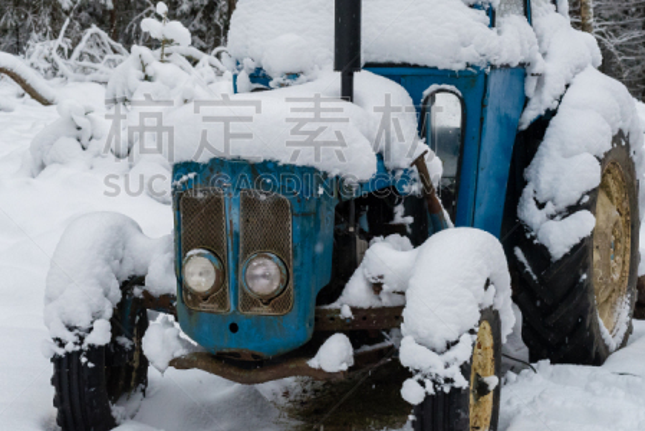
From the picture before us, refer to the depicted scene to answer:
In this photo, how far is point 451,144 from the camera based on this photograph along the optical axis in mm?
3690

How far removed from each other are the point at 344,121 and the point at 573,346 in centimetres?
169

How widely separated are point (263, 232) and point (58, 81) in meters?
8.43

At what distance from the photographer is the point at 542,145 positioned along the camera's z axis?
4.00 metres

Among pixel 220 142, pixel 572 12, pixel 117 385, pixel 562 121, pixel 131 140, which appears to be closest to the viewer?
pixel 220 142

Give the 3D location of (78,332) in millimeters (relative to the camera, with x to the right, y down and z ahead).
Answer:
(-921, 440, 3057)

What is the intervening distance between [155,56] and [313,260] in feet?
18.6

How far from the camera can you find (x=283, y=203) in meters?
2.83

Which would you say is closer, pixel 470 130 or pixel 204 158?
pixel 204 158

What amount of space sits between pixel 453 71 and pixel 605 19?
18802 mm

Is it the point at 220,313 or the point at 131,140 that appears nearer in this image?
the point at 220,313

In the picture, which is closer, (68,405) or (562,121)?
(68,405)

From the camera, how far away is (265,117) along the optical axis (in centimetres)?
285

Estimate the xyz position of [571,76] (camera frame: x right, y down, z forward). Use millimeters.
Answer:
(1287, -723, 4267)

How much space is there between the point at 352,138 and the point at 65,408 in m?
1.49

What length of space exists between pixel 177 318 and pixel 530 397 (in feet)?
4.96

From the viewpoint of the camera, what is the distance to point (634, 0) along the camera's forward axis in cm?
1940

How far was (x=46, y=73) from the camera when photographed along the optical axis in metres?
12.1

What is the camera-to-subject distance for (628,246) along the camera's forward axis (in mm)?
4636

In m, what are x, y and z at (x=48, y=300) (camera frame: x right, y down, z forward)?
(-1.06, 0.33, 3.12)

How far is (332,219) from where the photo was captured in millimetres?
3000

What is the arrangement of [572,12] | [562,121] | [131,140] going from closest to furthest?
[562,121], [131,140], [572,12]

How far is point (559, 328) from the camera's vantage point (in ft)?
12.6
